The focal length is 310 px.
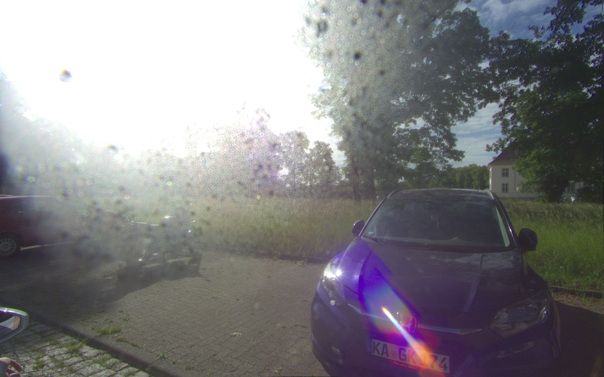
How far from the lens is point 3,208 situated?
7.49m

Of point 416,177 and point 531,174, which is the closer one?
point 416,177

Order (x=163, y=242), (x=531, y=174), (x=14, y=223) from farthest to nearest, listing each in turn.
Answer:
(x=531, y=174) → (x=14, y=223) → (x=163, y=242)

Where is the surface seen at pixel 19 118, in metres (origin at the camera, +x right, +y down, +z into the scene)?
(-46.63, -12.01, 50.96)

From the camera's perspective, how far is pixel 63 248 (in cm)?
845

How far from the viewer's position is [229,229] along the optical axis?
29.5 ft

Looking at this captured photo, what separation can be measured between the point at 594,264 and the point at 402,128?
26.8 m

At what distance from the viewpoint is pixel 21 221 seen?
302 inches

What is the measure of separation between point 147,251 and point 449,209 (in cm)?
601

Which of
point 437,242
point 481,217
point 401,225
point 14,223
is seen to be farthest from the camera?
point 14,223

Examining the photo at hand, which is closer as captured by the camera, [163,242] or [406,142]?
[163,242]

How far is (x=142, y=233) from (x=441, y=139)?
25937 millimetres

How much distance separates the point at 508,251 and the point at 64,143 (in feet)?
305

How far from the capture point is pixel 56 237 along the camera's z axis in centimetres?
833

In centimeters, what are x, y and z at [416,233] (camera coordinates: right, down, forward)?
(151, 50, 408)

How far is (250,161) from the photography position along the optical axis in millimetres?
69673

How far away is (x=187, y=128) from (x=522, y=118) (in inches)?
1941

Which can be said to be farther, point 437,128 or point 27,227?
point 437,128

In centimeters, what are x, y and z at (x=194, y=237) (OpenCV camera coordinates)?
(-267, 102, 766)

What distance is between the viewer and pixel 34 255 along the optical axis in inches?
298

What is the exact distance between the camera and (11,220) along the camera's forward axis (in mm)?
7517

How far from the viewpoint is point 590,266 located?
5.27 m

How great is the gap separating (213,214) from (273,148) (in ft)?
162
